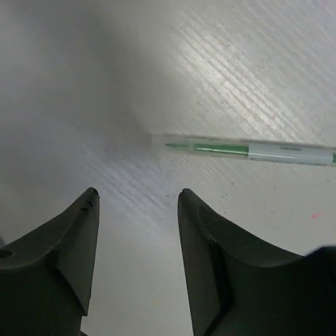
The fingertips would come level with the green pen near x=274, y=151 after a forward move of 37 mm.
From the hand's current position, the green pen near x=274, y=151 is to the right.
